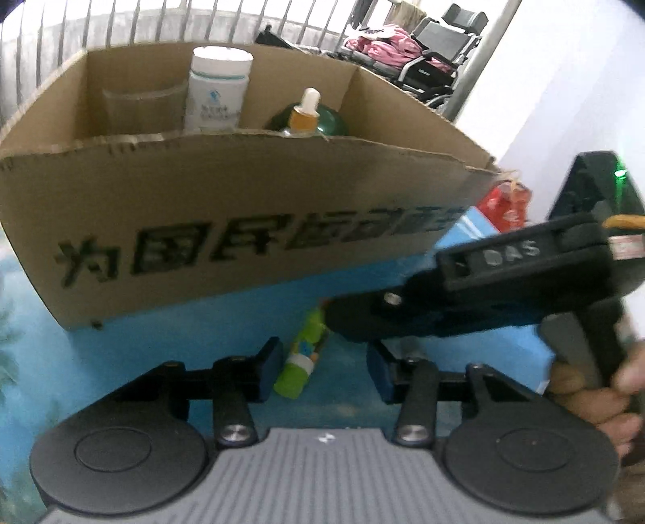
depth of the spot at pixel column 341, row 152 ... 123 mm
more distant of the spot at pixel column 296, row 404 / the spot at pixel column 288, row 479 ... the spot at pixel column 296, row 404
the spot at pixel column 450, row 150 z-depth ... 241 mm
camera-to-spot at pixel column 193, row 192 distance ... 107 mm
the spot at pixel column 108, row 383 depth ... 124 mm
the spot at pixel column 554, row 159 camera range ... 1133 mm
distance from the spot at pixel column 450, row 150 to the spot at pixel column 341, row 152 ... 171 mm
